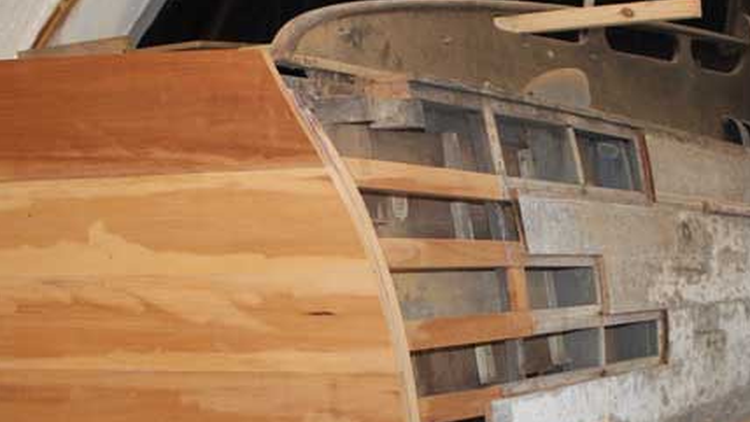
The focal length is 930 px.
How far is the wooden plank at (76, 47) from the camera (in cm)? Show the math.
Edges: (17, 53), (133, 43)
Actual span ≈ 22.1 cm
Span in the image = √((133 - 17)² + (53 - 43)²) = 116 px
Distance = focal length × actual span / span in the image = 930 × 22.1 / 116 = 177.2 cm
